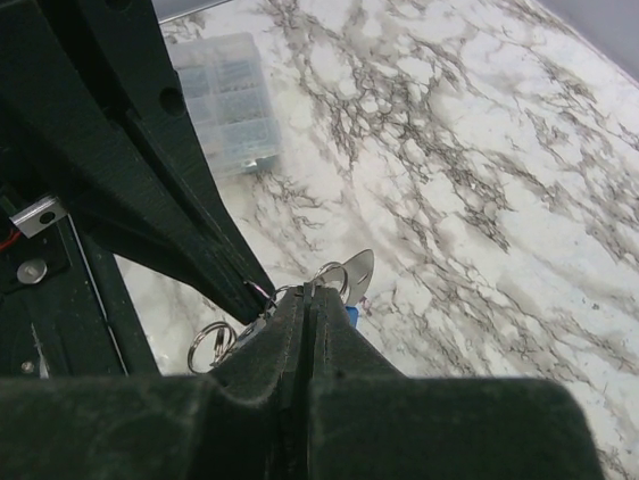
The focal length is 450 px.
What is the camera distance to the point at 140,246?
0.179 m

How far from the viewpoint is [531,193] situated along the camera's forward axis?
0.519 meters

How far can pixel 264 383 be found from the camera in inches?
2.81

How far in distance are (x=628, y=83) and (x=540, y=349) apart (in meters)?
0.425

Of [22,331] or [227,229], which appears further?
[22,331]

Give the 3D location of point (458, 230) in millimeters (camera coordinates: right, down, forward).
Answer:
(158, -11, 499)

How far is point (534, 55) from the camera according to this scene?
628mm

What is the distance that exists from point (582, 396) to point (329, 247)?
290mm

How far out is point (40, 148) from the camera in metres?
0.145

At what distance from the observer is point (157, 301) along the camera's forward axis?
46.8 cm

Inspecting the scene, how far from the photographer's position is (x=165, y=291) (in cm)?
47.3

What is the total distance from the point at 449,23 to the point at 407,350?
50.3 cm

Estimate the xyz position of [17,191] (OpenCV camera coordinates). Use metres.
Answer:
(-0.113, -0.018, 0.168)

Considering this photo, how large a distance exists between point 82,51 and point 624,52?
2.376 ft

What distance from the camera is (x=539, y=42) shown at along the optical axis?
0.641 meters

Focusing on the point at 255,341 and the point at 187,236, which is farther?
the point at 187,236

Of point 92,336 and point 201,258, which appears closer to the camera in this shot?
point 201,258

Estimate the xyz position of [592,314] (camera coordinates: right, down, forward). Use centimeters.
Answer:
(28.5, 7.8, 45.0)

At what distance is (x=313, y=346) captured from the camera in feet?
0.307

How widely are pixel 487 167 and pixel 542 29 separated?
0.290 meters

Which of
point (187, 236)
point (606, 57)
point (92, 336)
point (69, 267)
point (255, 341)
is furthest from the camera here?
point (606, 57)

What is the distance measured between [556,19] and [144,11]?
2.387ft

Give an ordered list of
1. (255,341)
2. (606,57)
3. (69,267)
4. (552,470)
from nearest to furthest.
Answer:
(552,470)
(255,341)
(69,267)
(606,57)
